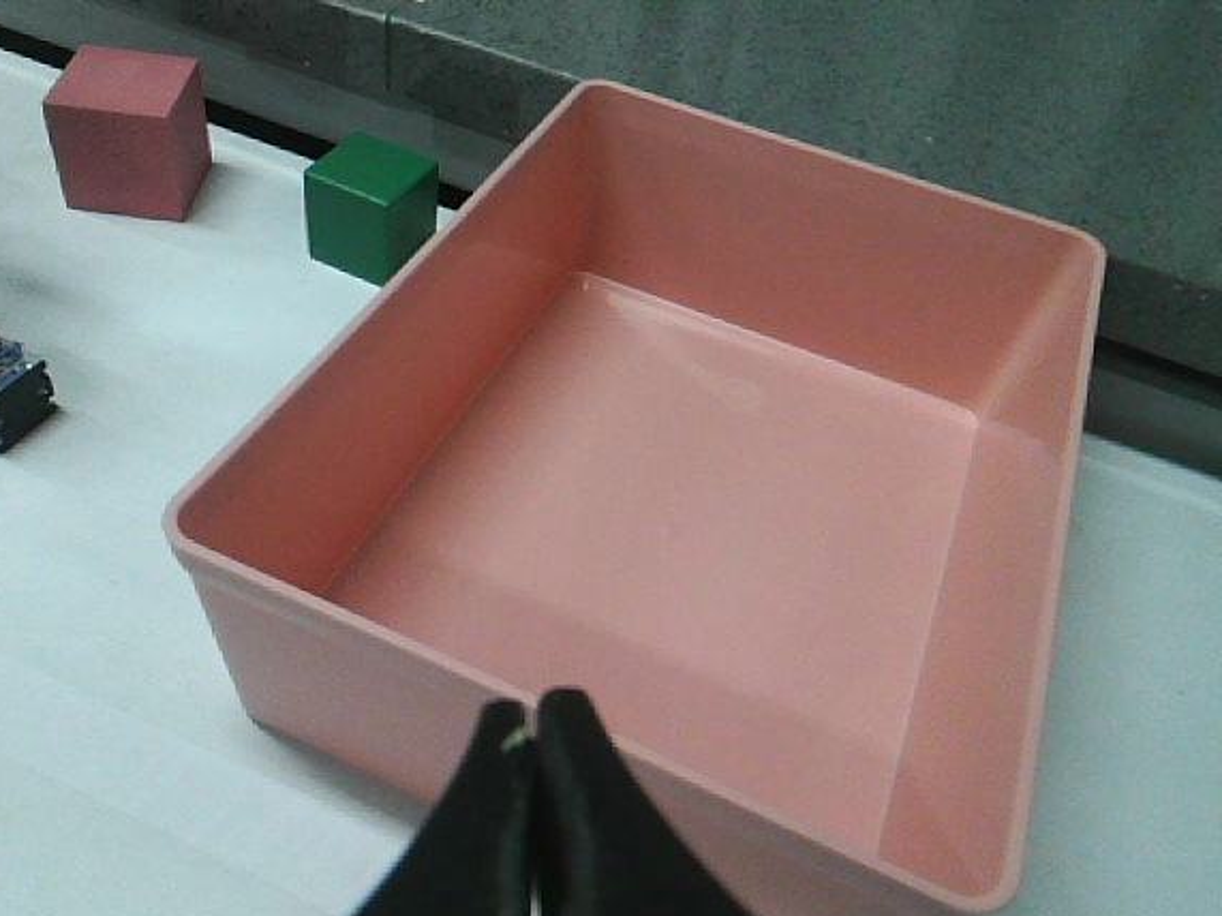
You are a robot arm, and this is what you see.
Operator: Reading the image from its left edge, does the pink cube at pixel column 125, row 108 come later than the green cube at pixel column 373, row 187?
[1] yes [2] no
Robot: [2] no
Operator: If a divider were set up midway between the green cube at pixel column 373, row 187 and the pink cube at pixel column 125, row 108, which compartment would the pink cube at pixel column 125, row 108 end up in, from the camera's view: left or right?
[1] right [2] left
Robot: [2] left
